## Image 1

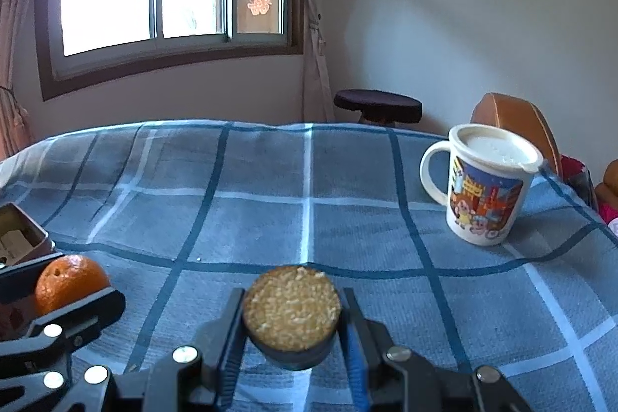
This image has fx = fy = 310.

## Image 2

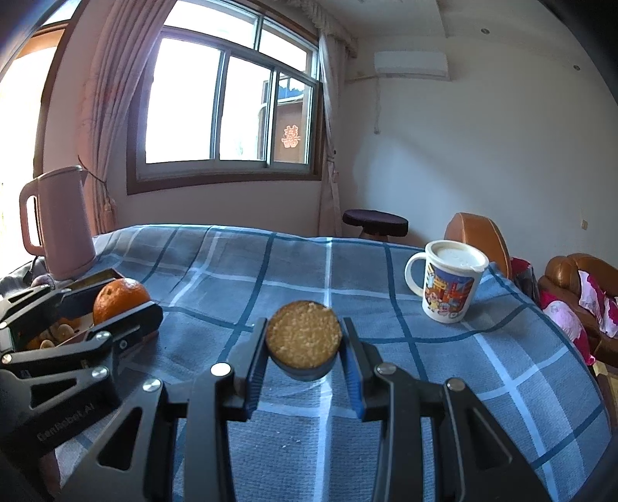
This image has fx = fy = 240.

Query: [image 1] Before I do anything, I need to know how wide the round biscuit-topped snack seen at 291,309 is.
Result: 1.3 inches.
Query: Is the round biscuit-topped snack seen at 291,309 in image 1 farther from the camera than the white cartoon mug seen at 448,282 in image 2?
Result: No.
